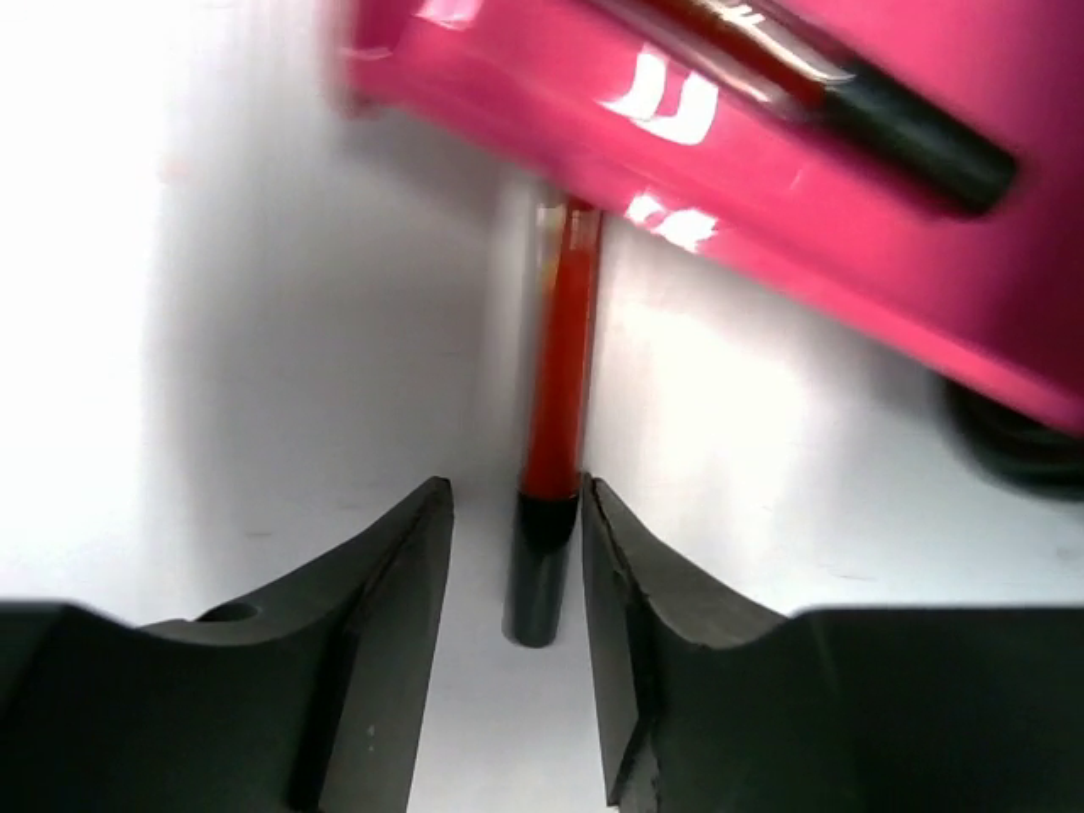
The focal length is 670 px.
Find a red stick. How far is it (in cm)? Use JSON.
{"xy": [561, 373], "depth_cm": 13.8}
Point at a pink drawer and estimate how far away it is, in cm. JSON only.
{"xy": [712, 187], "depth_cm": 12.4}
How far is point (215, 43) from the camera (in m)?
0.116
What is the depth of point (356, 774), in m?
0.075
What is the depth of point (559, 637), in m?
0.167
